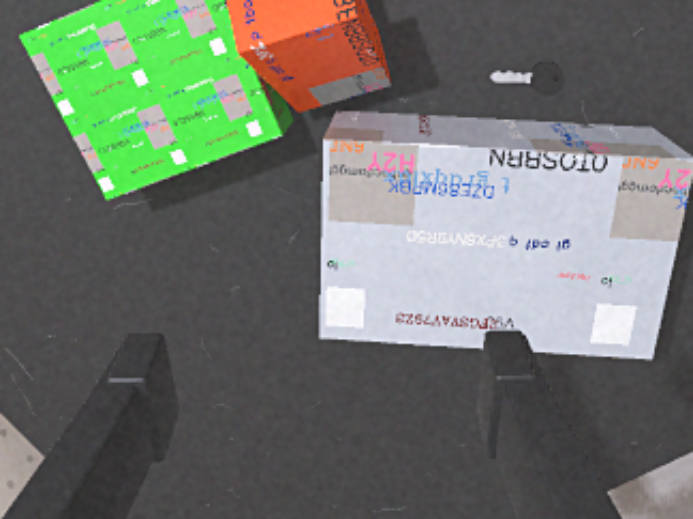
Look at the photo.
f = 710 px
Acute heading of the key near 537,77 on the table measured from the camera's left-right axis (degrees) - 0 deg
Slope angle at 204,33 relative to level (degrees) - 0 deg
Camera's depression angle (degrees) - 66 deg
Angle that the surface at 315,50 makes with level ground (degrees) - 61 deg
